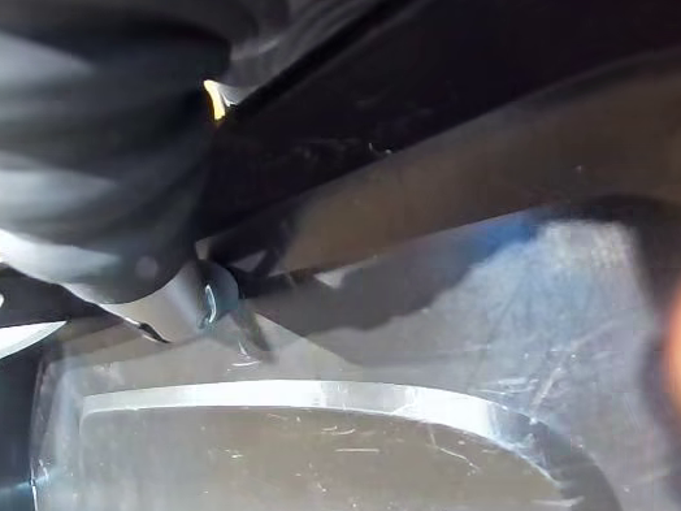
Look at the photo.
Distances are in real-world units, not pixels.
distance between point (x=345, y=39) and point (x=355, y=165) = 3.0 centimeters
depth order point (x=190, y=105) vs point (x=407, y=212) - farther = point (x=407, y=212)
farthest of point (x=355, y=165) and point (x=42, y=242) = point (x=355, y=165)
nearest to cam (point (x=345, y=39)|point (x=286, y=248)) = point (x=345, y=39)
